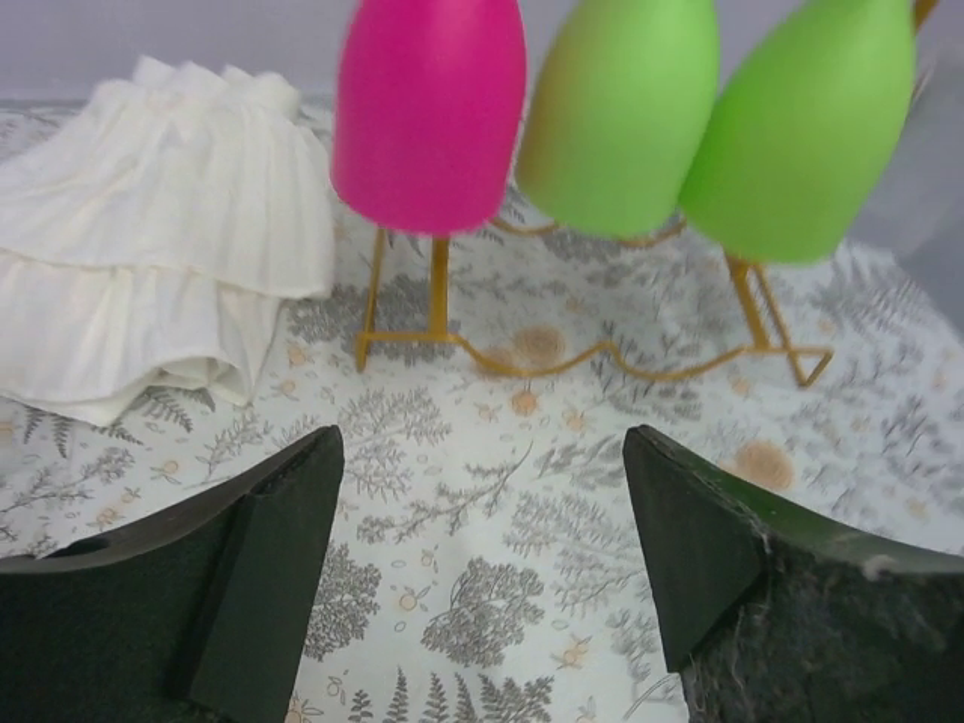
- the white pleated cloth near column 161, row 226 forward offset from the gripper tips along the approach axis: 25.5 cm
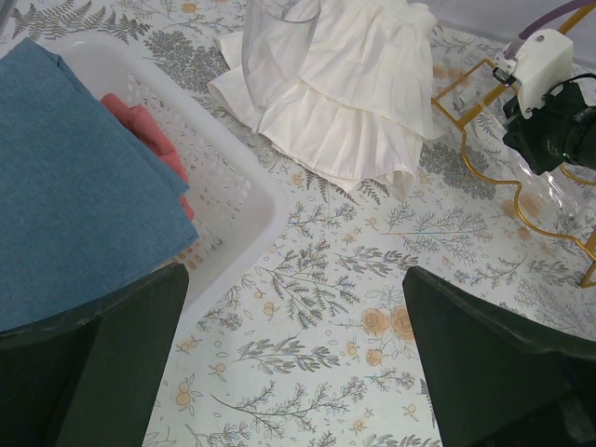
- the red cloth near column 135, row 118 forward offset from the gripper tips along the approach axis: 21.9 cm
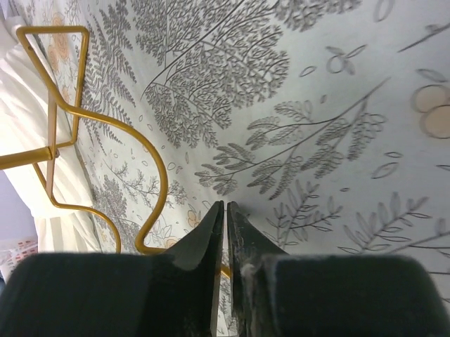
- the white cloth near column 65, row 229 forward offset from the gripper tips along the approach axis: 8.8 cm
